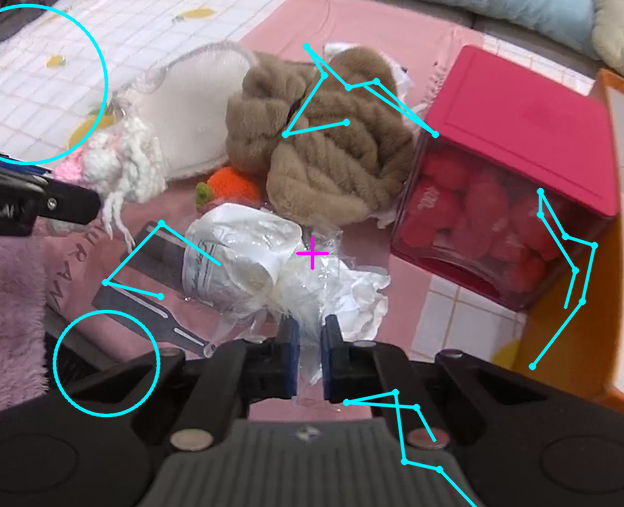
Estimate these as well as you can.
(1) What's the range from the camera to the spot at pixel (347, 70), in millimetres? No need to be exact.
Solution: The distance between the camera and the spot at pixel (347, 70) comes out to 244 mm.
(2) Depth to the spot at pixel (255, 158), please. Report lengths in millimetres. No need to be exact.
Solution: The picture puts the spot at pixel (255, 158) at a depth of 251 mm.
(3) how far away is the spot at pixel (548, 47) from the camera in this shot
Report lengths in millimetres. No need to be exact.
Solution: Along the camera's viewing axis, the spot at pixel (548, 47) is 497 mm out.
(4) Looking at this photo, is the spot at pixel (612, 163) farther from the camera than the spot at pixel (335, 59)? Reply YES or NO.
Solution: NO
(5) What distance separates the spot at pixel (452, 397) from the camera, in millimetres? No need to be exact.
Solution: The spot at pixel (452, 397) has a depth from the camera of 76 mm.
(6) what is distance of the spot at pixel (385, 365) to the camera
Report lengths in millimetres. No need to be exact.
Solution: The camera is separated from the spot at pixel (385, 365) by 86 mm.
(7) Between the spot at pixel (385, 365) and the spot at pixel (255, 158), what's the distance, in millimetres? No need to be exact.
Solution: The actual distance between the spot at pixel (385, 365) and the spot at pixel (255, 158) is close to 193 mm.
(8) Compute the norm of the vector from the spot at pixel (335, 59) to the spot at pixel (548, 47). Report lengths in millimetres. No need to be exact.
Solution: The spot at pixel (335, 59) and the spot at pixel (548, 47) sit about 479 mm from each other.
